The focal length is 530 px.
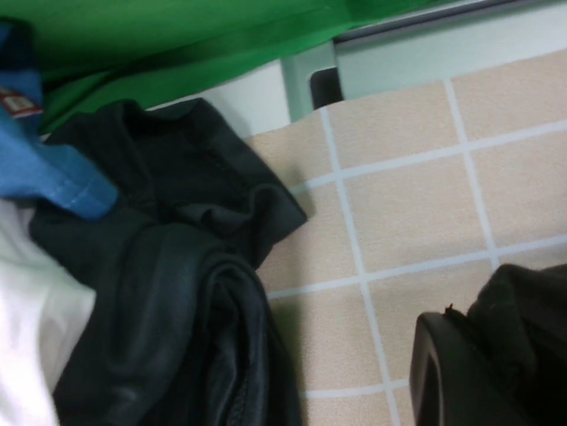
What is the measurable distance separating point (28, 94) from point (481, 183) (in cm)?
16.8

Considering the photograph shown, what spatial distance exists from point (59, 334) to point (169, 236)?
0.044 m

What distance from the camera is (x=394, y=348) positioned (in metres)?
0.193

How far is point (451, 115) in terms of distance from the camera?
7.74 inches

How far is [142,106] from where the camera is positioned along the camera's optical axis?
21.0cm

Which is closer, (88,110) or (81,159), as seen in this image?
(81,159)

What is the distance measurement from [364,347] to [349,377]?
0.012 metres

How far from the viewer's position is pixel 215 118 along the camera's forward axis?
0.204m

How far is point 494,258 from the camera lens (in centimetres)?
19.1

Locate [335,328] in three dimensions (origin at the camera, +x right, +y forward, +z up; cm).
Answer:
(1.9, 19.8, -4.3)

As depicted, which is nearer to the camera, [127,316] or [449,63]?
[127,316]

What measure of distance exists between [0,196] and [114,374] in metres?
0.062

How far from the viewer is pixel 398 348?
193 mm

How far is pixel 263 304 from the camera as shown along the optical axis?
0.187 metres

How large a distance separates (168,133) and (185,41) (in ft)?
0.118

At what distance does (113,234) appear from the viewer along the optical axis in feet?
0.546

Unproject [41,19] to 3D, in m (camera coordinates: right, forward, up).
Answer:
(-0.085, 0.186, 0.068)

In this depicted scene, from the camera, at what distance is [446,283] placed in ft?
0.632

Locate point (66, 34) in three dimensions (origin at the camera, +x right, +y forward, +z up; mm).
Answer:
(-79, 193, 65)

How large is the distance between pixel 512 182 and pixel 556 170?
0.015 meters
